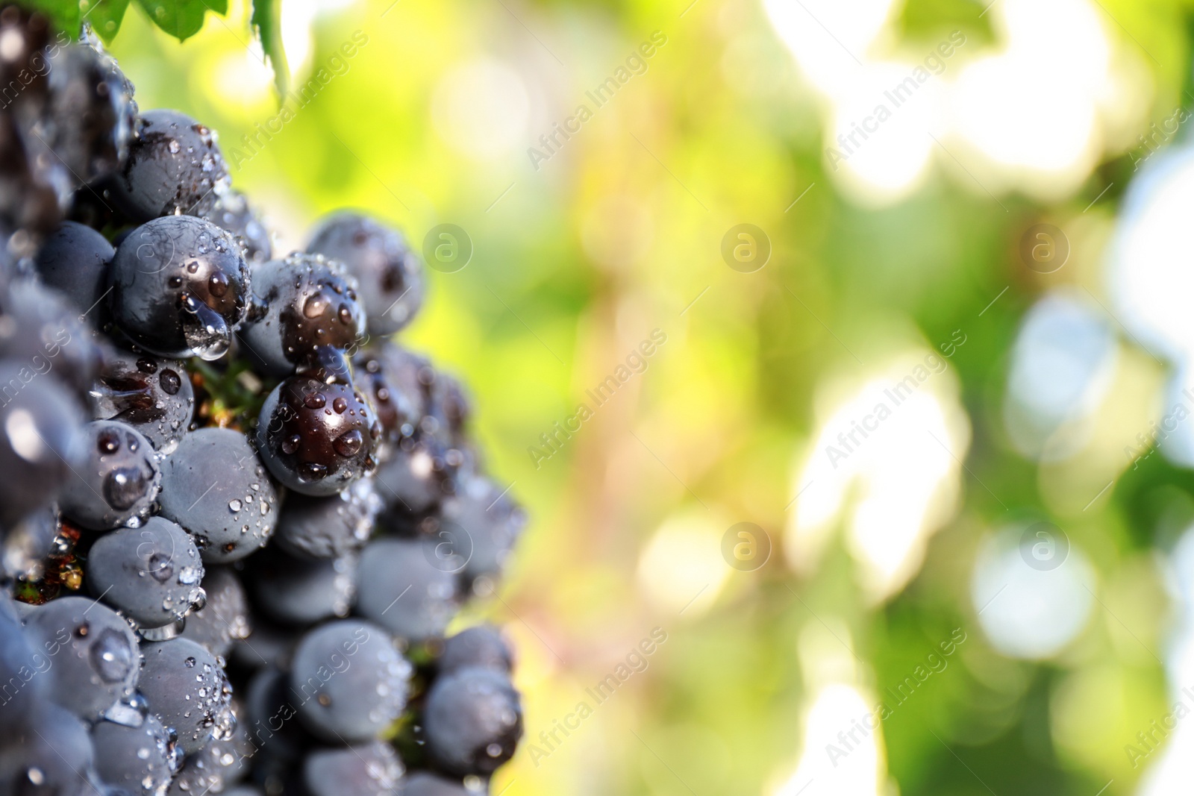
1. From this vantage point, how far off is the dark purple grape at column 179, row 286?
about 5 inches
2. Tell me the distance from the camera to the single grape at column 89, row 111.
about 5 inches
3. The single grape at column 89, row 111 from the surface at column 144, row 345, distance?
about 1 inch
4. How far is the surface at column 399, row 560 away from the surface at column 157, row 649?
about 2 inches
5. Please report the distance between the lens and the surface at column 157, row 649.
about 6 inches
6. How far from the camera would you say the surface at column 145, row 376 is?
about 5 inches
